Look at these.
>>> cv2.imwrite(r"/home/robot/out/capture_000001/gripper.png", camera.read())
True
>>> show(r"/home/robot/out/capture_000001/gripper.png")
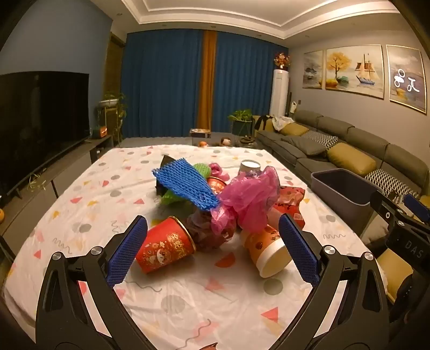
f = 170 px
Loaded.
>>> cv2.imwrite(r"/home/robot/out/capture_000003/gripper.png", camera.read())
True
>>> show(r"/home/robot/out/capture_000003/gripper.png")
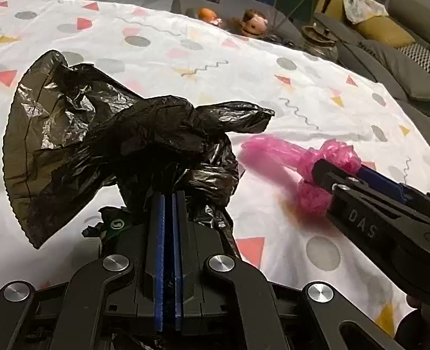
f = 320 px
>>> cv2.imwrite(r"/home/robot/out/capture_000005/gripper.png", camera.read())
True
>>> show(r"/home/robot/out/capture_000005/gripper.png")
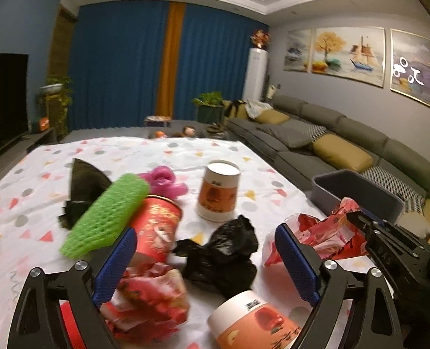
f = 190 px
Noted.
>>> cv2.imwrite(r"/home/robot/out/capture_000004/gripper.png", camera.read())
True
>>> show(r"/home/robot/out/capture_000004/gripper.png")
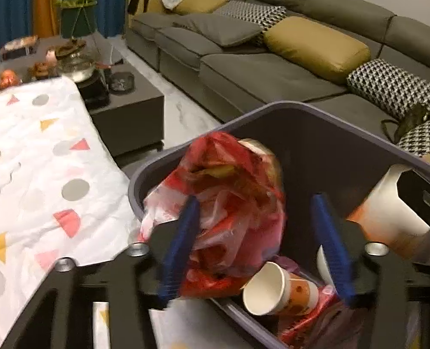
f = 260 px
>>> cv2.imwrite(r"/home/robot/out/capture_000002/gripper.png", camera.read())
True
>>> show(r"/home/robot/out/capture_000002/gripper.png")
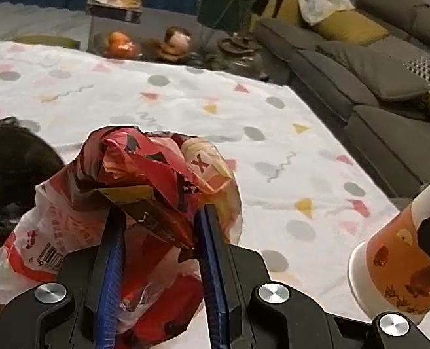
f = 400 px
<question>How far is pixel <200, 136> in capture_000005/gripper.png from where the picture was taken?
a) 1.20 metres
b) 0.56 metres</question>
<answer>a</answer>
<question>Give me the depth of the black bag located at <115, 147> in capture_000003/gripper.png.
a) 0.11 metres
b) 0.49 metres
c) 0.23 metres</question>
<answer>a</answer>
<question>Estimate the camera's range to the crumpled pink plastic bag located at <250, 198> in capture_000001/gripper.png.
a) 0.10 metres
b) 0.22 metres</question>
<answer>b</answer>
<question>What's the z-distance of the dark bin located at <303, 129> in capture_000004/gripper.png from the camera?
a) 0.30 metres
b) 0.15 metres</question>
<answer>a</answer>
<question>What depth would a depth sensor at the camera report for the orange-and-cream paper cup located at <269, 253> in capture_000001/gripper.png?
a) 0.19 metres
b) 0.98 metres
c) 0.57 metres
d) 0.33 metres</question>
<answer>a</answer>
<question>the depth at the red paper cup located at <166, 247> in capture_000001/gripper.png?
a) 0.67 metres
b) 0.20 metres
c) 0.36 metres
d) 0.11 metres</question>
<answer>b</answer>
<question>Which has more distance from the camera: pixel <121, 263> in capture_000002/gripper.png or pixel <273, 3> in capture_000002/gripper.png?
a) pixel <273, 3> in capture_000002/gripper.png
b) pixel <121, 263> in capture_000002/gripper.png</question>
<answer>a</answer>
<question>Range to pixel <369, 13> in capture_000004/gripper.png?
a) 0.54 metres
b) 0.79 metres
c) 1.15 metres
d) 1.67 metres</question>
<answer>c</answer>
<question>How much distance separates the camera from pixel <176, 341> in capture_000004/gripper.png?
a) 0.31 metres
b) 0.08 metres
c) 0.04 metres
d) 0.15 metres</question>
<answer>d</answer>
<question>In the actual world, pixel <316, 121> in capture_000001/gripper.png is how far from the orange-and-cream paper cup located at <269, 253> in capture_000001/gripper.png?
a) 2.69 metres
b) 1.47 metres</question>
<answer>a</answer>
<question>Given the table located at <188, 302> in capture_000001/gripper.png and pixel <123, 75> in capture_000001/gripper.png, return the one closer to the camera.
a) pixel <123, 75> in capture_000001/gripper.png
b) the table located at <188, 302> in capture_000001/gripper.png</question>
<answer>b</answer>
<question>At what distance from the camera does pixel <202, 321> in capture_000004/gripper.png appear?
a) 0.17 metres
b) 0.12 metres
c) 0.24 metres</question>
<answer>a</answer>
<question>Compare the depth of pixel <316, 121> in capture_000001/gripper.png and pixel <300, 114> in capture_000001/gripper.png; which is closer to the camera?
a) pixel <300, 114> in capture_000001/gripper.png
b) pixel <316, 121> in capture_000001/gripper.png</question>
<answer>b</answer>
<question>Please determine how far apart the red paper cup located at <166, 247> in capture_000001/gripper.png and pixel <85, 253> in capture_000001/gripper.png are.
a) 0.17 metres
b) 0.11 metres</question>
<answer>a</answer>
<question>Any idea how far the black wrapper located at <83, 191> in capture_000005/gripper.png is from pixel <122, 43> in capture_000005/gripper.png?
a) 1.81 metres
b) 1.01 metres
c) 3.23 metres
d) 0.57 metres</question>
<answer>c</answer>
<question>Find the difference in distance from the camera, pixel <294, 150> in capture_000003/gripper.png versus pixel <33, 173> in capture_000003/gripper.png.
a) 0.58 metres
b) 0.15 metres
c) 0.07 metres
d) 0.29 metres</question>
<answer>b</answer>
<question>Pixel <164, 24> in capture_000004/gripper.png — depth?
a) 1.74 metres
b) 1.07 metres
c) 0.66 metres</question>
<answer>a</answer>
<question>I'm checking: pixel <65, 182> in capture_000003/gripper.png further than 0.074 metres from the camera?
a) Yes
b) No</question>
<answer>a</answer>
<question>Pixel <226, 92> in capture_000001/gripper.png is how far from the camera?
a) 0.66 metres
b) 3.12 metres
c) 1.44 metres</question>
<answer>b</answer>
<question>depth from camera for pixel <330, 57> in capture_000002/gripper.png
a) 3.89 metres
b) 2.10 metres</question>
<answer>b</answer>
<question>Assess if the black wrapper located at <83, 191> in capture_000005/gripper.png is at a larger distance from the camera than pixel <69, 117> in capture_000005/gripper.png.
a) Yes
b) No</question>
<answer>b</answer>
